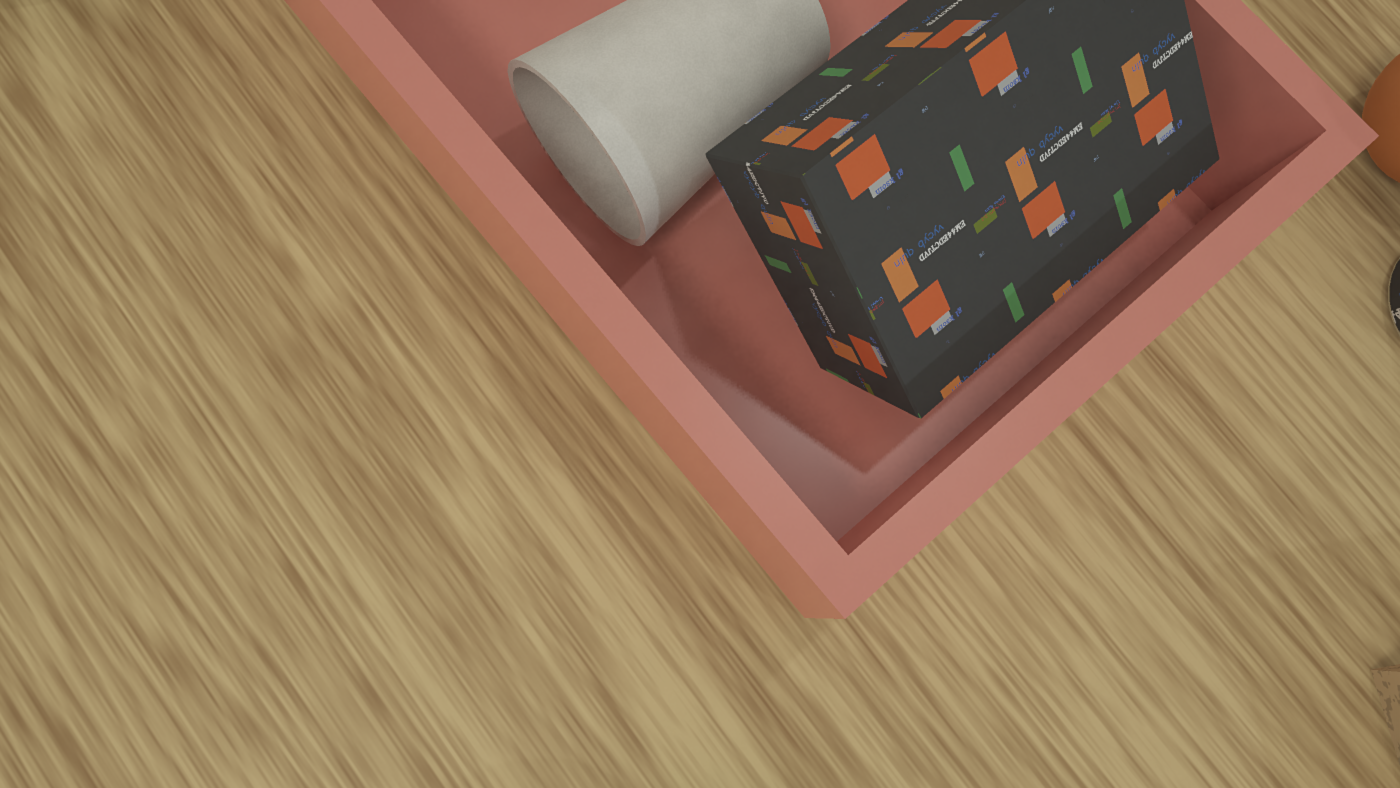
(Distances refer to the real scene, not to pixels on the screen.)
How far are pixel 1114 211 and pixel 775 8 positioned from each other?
142 millimetres

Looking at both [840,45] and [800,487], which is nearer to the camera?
[800,487]

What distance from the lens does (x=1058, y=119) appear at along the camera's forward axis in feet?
1.081

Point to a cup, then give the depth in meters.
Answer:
(660, 96), 0.335 meters

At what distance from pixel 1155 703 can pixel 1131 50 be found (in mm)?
241

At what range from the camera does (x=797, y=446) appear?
38.7 centimetres

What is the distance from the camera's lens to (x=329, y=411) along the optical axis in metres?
0.382

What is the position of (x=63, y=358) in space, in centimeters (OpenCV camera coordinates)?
(-24.6, -1.4, 38.0)

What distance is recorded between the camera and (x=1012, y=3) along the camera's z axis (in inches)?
12.26

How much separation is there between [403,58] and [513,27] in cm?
9.7

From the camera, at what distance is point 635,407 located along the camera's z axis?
0.370 metres

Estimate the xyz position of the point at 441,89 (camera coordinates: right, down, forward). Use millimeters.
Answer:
(-87, -103, 333)

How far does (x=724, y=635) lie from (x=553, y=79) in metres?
0.210

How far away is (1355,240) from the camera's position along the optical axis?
426 mm

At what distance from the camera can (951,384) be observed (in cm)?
34.5

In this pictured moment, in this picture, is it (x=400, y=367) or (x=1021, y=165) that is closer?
(x=1021, y=165)

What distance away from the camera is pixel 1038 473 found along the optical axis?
39.4cm

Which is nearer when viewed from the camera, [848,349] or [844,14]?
[848,349]
